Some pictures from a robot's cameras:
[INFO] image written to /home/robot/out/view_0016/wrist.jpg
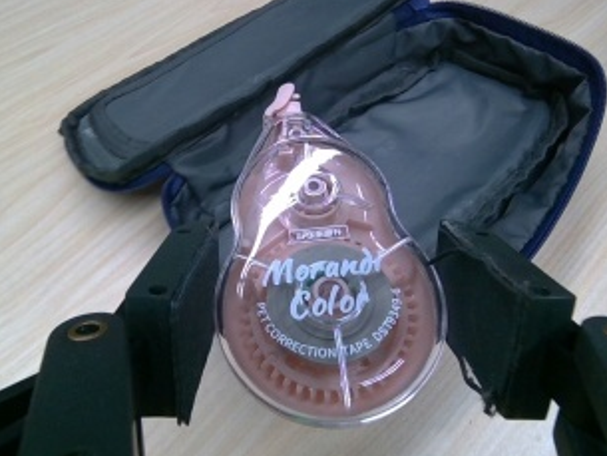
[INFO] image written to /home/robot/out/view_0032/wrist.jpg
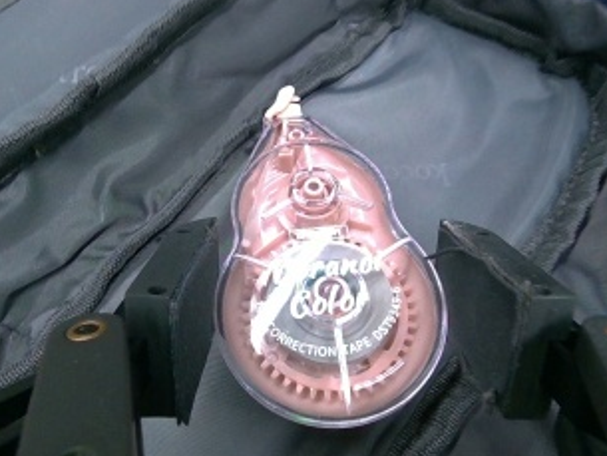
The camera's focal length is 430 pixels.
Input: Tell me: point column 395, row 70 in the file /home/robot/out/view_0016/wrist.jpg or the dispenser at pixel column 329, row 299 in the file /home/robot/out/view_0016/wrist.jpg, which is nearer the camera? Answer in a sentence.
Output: Between point column 395, row 70 in the file /home/robot/out/view_0016/wrist.jpg and the dispenser at pixel column 329, row 299 in the file /home/robot/out/view_0016/wrist.jpg, the lens is nearest to the dispenser at pixel column 329, row 299 in the file /home/robot/out/view_0016/wrist.jpg.
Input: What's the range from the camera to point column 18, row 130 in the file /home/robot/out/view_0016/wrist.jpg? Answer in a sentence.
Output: Looking through the camera, point column 18, row 130 in the file /home/robot/out/view_0016/wrist.jpg is about 26cm away.
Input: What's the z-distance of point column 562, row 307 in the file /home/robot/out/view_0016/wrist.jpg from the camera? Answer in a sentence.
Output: Point column 562, row 307 in the file /home/robot/out/view_0016/wrist.jpg lies at roughly 7cm from the camera.
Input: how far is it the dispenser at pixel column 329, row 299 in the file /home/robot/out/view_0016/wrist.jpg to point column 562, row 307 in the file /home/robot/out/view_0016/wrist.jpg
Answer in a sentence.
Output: A string stretched from the dispenser at pixel column 329, row 299 in the file /home/robot/out/view_0016/wrist.jpg to point column 562, row 307 in the file /home/robot/out/view_0016/wrist.jpg would measure 4cm.
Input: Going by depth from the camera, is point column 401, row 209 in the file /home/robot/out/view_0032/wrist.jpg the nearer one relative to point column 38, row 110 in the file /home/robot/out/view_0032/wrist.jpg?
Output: No.
